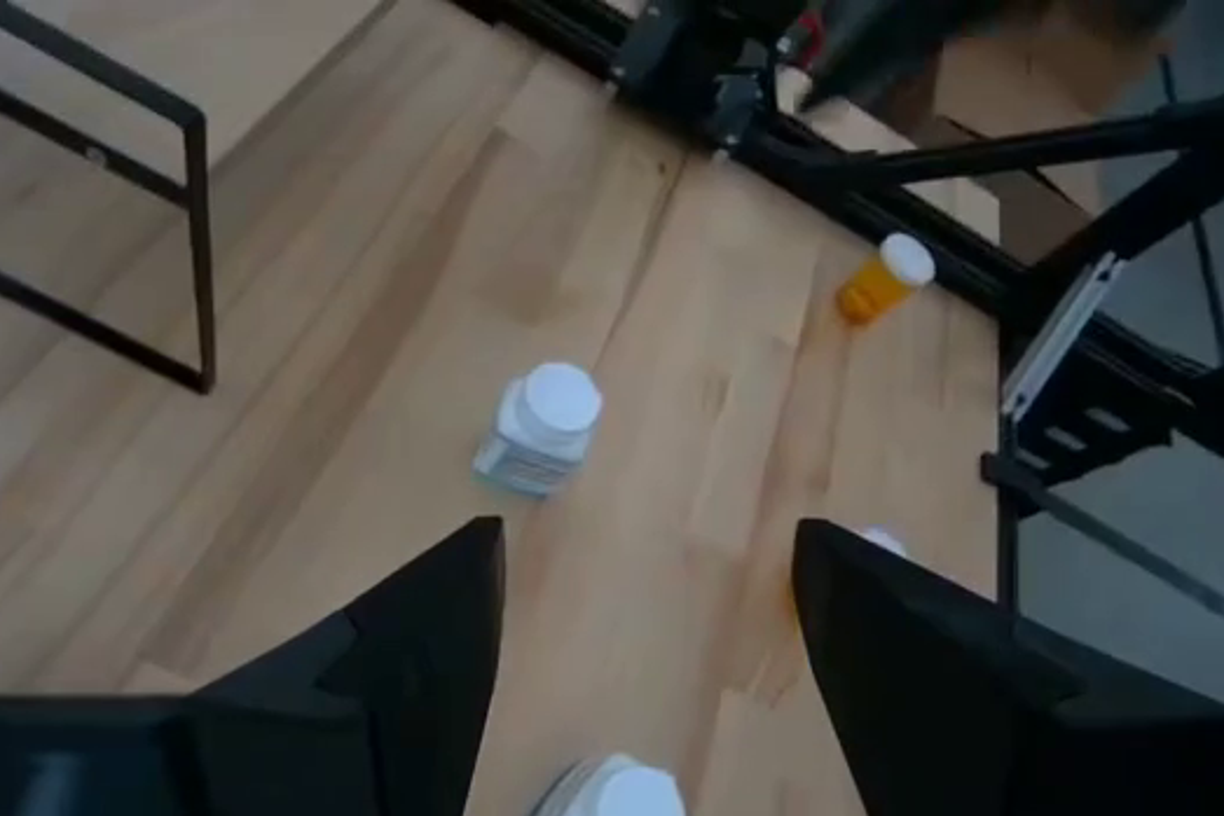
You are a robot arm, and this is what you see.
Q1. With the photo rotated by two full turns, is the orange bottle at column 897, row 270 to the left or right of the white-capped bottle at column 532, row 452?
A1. Right

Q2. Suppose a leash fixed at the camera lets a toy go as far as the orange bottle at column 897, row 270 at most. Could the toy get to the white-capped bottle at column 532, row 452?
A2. Yes

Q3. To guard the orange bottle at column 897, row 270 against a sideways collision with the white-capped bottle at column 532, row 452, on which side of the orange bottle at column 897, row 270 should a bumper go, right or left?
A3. Left

